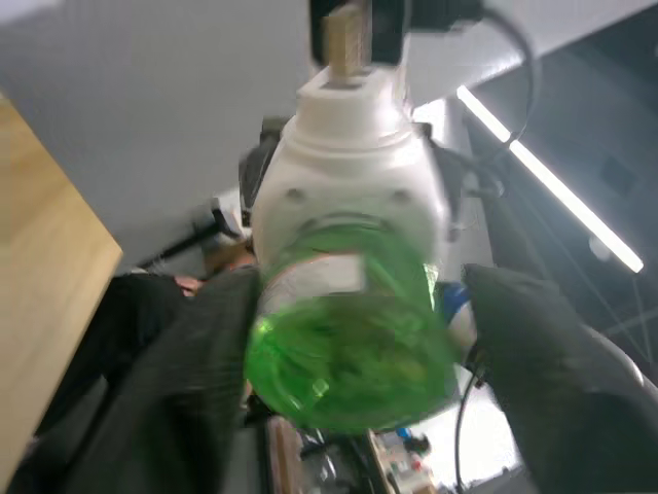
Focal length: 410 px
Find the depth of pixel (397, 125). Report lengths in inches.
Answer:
4.1 in
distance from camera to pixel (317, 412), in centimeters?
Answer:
9.0 cm
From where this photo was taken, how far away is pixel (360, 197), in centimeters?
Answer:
10.3 cm
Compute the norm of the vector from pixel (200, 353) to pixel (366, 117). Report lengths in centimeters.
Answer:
6.6 cm
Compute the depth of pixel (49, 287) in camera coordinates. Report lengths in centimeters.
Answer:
43.3 cm
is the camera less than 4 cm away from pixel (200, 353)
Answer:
no
